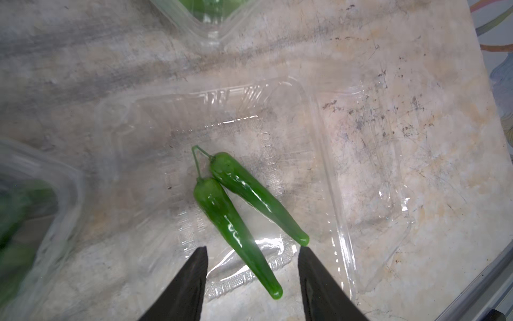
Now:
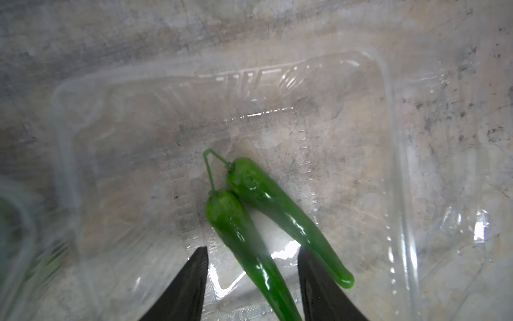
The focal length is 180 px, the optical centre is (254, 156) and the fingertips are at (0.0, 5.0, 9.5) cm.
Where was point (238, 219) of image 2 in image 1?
[220, 199]
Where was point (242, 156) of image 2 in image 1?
[221, 151]
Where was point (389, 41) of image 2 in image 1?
[324, 67]
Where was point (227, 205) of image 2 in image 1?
[211, 186]
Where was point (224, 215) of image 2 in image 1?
[209, 196]
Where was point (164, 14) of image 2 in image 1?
[158, 52]
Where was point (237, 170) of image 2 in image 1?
[217, 160]
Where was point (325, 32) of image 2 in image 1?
[277, 62]
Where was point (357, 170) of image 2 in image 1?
[309, 162]
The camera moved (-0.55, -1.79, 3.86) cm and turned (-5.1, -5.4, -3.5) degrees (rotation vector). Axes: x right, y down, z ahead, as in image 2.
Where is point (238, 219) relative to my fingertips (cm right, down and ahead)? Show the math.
Same point in image 1: (220, 199)
Lens distortion: small
Without the rotation = (220, 199) rotated by (5.1, 5.4, 3.5) degrees = (236, 180)
Parallax in y = 180 - 219 = -39 px
Pixels from centre = 180 - 156 = 24 px
Depth = (focal length × move down - pixels from centre × move ahead) / parallax = (180 × (-1.79) - 24 × 3.86) / (-39) = (-322.2 - 92.64) / (-39) = -414.84 / (-39) = 10.6 cm
Right of the camera ≈ -0.9 cm
Down from the camera ≈ 3.5 cm
Offset = (right, down, depth) - fingertips = (-0.9, 3.5, 10.6) - (0.0, 5.0, 9.5) = (-0.9, -1.5, 1.1) cm
Is that point where the fingertips would close? no
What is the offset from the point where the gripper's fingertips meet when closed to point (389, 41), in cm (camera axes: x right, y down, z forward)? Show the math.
Same point in image 1: (324, 67)
Lens distortion: small
Without the rotation = (324, 67) rotated by (5.1, 5.4, 3.5) degrees = (355, 47)
Parallax in x = 355 - 389 = -34 px
Pixels from centre = 355 - 254 = 101 px
Depth = (focal length × move right - pixels from centre × move ahead) / parallax = (180 × (-0.55) - 101 × 3.86) / (-34) = (-99 - 389.86) / (-34) = -488.86 / (-34) = 14.4 cm
Right of the camera ≈ 10.9 cm
Down from the camera ≈ -8.7 cm
Offset = (right, down, depth) - fingertips = (10.9, -8.7, 14.4) - (0.0, 5.0, 9.5) = (10.9, -13.7, 4.9) cm
Is that point where the fingertips would close? no
